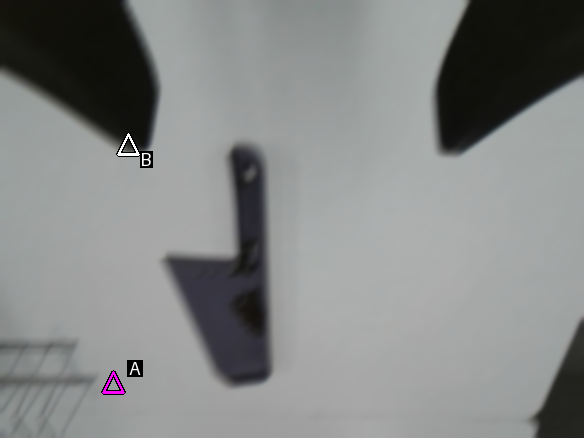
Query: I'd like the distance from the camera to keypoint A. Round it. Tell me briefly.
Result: Roughly 55 cm from the viewpoint.
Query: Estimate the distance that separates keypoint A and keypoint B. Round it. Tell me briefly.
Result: Just about 52 cm.
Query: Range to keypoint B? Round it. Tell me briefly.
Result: 11 cm or so.
